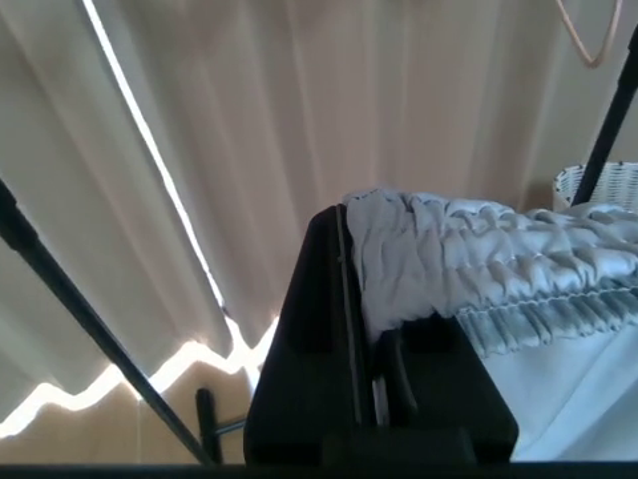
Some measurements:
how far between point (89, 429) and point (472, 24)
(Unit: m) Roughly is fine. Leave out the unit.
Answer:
1.23
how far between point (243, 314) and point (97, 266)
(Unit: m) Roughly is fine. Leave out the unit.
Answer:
0.36
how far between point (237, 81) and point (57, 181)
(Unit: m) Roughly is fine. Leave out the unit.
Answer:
0.36
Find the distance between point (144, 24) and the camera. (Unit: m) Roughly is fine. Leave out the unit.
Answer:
0.63
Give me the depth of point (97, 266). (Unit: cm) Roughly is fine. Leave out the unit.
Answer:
89
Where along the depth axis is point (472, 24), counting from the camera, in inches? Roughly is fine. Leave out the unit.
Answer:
28
